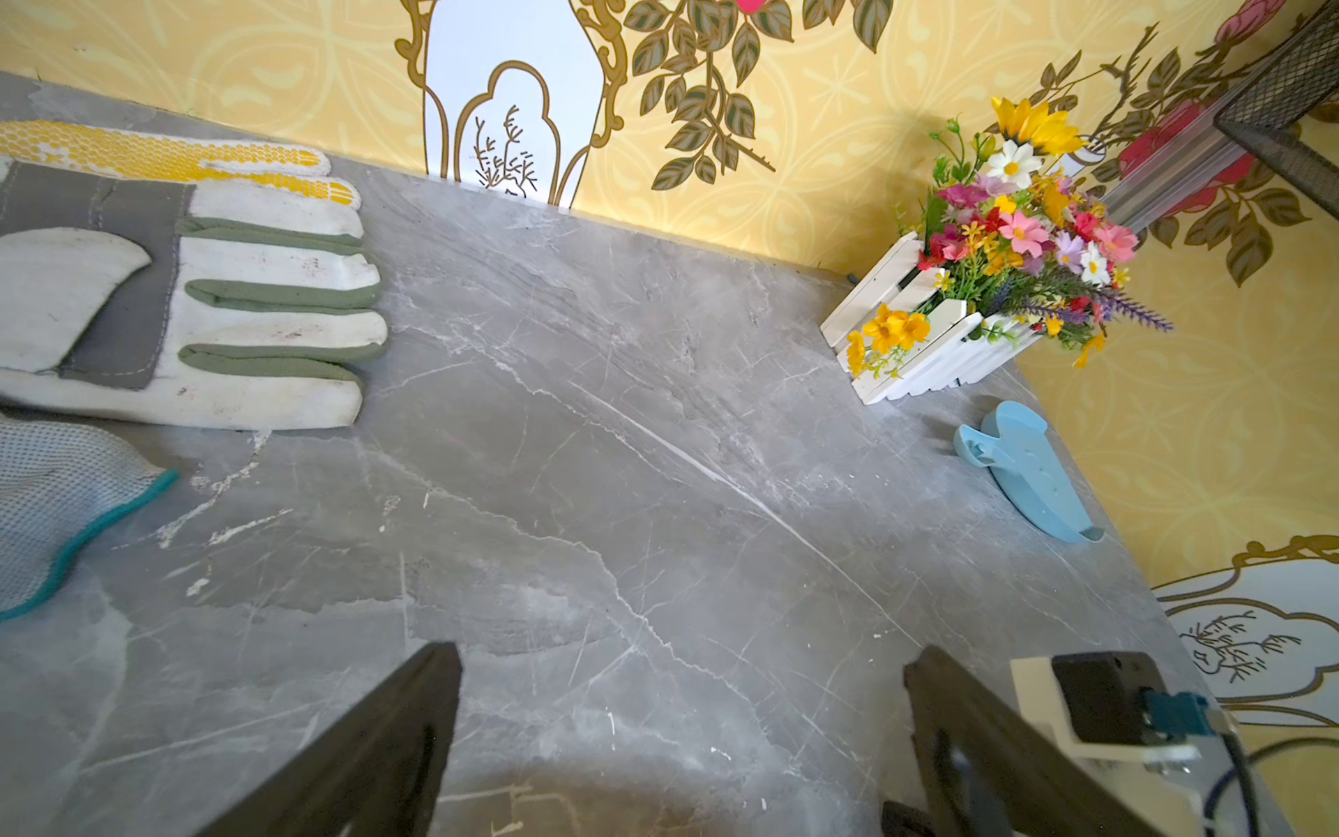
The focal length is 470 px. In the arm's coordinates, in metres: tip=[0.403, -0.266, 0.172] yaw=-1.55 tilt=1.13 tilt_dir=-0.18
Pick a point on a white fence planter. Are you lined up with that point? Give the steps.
White fence planter: at (927, 370)
Spot straight below the gripper: (535, 721)
Error right in the picture ≈ 0.299 m
Error up in the picture ≈ 0.252 m
Picture right, in the arm's axes = (cos(yaw), sin(yaw)) = (cos(-1.55), sin(-1.55)) = (0.021, -1.000)
Picture up, in the arm's axes = (-sin(yaw), cos(yaw)) = (1.000, 0.021)
Move = error right × picture right + error up × picture up = 0.299 × (0.021, -1.000) + 0.252 × (1.000, 0.021) = (0.258, -0.294) m
Goal = tip + move = (0.403, -0.266) + (0.258, -0.294) = (0.661, -0.560) m
Distance to move = √(0.258² + (-0.294)²) = 0.391 m
Lined up (within 0.02 m)? 0.391 ≥ 0.02, so no
